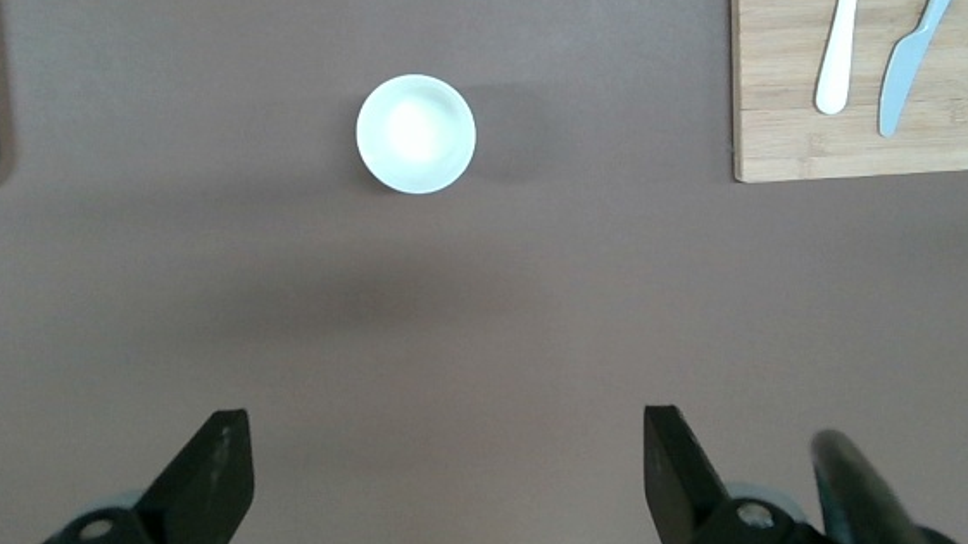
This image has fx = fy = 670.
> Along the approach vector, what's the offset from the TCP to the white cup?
295 mm
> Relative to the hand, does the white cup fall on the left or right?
left
